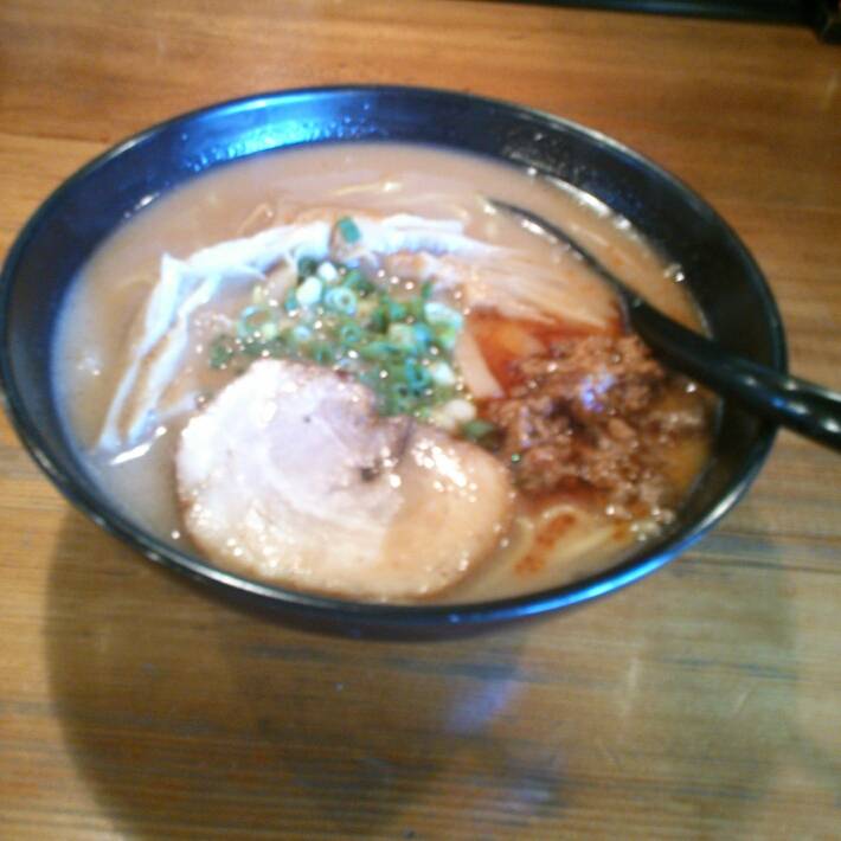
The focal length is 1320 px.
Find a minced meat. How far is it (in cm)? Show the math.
Location: (595, 423)
Edges: (490, 402), (697, 432)
Apparent size = √((697 - 490)² + (432 - 402)²) = 209 px
Actual size ≈ 5.9 cm
Depth = focal length · actual size / apparent size = 1320 · 5.9 / 209 = 37.3 cm
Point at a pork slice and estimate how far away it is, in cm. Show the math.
Location: (334, 488)
Edges: (180, 445), (502, 533)
Apparent size = √((502 - 180)² + (533 - 445)²) = 334 px
Actual size ≈ 9.0 cm
Depth = focal length · actual size / apparent size = 1320 · 9.0 / 334 = 35.6 cm
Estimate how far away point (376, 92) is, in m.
0.438
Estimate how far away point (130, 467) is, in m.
0.360
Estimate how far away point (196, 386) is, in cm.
38.1
